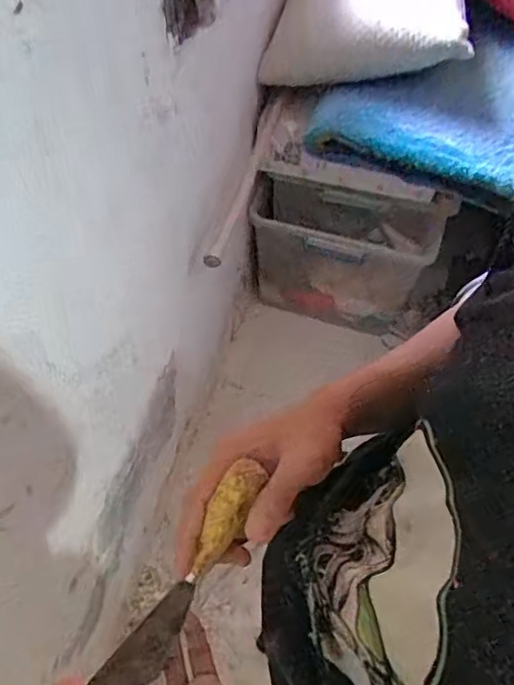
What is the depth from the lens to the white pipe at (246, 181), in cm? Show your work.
Opposite edges: (282, 94), (209, 268)
Real size parallel to the image plane ≈ 40.9 cm
Size in the image = √((282 − 209)² + (268 − 94)²) = 189 px
Focal length ≈ 580 px
Distance = focal length × real size ÷ size in the image = 580 × 40.9 ÷ 189 = 125.5 cm
